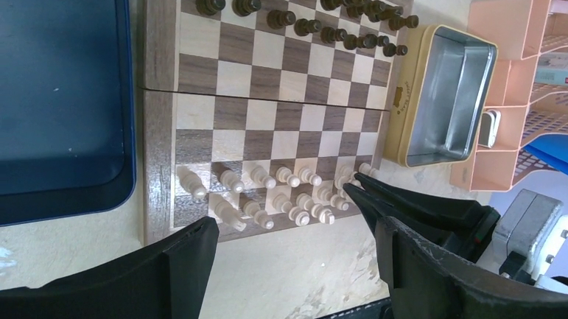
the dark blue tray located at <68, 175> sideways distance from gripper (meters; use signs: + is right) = -0.182
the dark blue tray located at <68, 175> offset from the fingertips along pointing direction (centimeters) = 7.6
